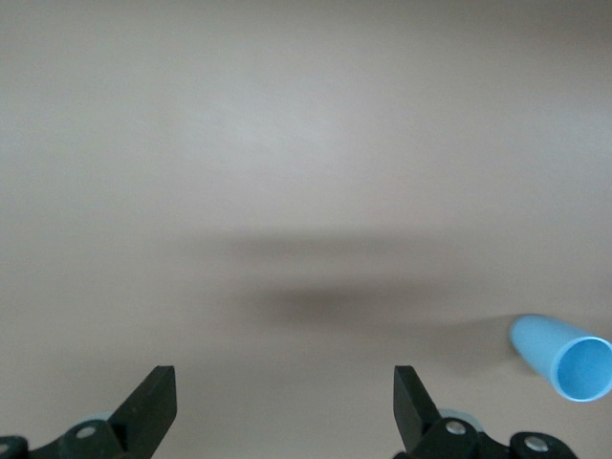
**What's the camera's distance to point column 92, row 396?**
around 493 mm

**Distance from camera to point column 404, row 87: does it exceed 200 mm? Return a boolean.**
true

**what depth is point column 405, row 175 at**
around 455 mm

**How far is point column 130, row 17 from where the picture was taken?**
around 403 mm

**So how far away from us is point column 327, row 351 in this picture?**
around 497 mm

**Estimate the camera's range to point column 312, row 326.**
around 489 mm

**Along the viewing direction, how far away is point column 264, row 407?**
around 508 mm

